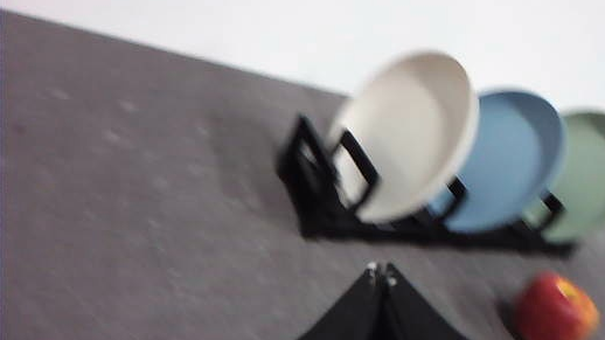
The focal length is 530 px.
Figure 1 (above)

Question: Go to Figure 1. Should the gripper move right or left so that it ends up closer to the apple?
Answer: right

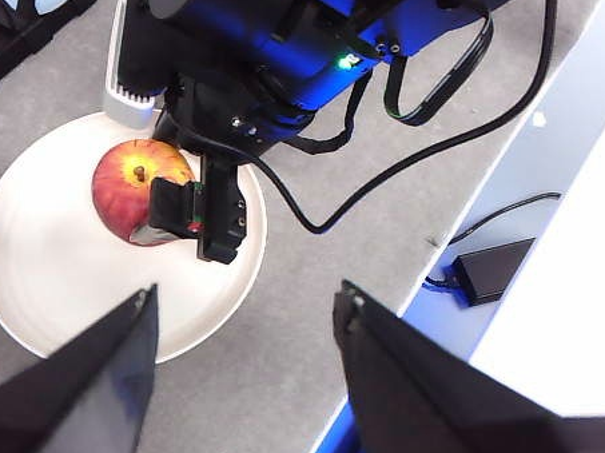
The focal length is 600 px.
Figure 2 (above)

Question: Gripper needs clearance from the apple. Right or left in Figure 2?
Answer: right

